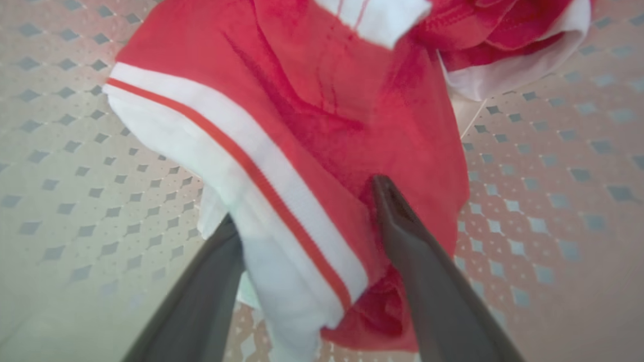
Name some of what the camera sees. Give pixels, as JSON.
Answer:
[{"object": "clothing", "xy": [329, 111]}]

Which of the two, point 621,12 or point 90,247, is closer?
point 621,12

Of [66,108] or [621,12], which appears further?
[66,108]

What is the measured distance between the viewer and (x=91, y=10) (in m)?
0.126

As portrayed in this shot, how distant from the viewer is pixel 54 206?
0.394 feet

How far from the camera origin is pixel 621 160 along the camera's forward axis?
0.256 ft

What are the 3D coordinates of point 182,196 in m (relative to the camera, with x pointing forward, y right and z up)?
(0.168, -0.084, -0.009)

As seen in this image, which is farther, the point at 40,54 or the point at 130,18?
the point at 130,18

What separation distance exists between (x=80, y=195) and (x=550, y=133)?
0.211m

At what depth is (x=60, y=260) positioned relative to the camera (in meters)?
0.111

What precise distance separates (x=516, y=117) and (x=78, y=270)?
7.98 inches

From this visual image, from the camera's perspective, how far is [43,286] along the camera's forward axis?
102 millimetres

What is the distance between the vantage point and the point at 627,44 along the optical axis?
82 millimetres

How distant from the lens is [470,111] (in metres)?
0.148

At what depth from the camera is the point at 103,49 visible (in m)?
0.142

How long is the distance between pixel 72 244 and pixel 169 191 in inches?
2.19

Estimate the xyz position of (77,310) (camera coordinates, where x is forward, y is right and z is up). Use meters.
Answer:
(0.104, -0.093, -0.050)
